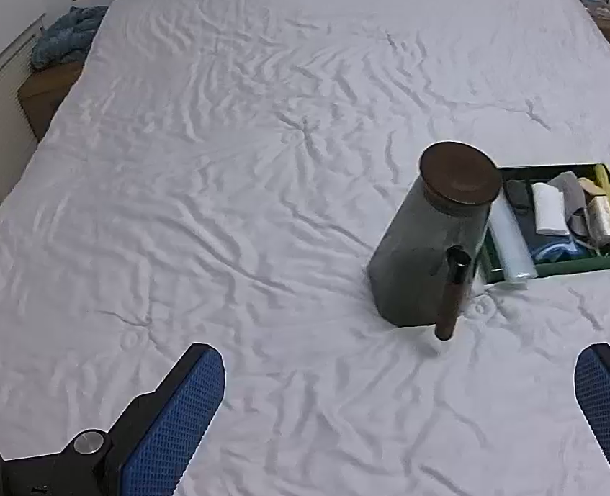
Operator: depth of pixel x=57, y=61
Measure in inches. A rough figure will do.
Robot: 53in.
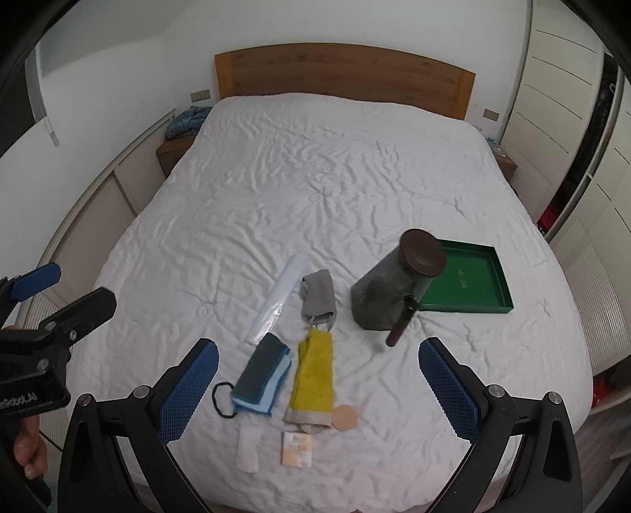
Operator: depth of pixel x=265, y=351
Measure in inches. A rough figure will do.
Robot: 18in.
